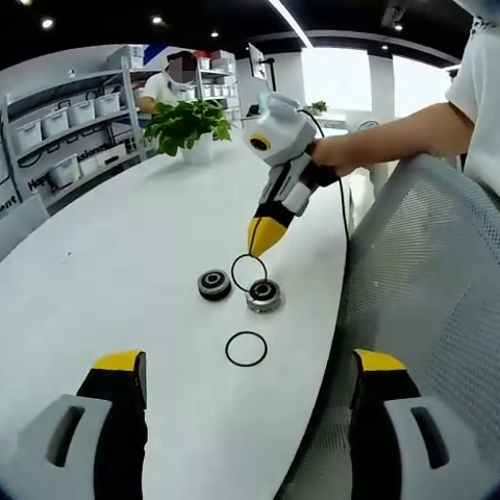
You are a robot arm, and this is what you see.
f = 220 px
Question: Tell me how wide the wheel at (215, 284) is.
[1] 2cm
[2] 13cm
[3] 4cm
[4] 7cm
Answer: 3

Question: how far away is the wheel at (215, 284) from the camera in this shot
[1] 12cm
[2] 18cm
[3] 8cm
[4] 27cm
Answer: 4

Question: Need depth of the potted plant at (185, 124) from the camera.
[1] 334cm
[2] 71cm
[3] 724cm
[4] 154cm
Answer: 2

